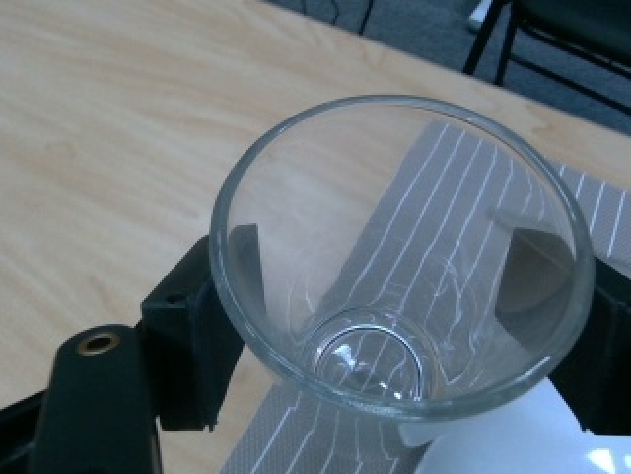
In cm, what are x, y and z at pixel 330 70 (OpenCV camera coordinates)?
(1.1, -11.9, 30.6)

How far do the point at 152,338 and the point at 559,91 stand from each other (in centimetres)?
132.4

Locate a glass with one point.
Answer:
[399, 257]

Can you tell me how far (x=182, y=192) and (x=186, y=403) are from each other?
7.61 inches

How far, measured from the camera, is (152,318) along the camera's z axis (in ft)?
0.240

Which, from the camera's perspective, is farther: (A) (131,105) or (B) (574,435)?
(A) (131,105)

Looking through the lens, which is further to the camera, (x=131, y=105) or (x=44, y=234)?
(x=131, y=105)

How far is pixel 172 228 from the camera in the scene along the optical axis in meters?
0.242

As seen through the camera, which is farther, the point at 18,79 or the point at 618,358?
the point at 18,79

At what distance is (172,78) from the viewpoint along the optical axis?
0.993 feet

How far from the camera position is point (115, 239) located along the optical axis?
23.9 cm

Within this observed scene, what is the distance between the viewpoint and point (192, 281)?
3.12 inches

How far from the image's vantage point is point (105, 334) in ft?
0.239

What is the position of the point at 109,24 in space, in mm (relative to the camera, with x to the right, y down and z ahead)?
(-156, -161, 333)

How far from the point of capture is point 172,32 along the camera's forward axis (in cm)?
32.8

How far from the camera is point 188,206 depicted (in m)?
0.250

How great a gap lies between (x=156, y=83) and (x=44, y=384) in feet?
0.654

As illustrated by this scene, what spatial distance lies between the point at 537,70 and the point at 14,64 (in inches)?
48.31
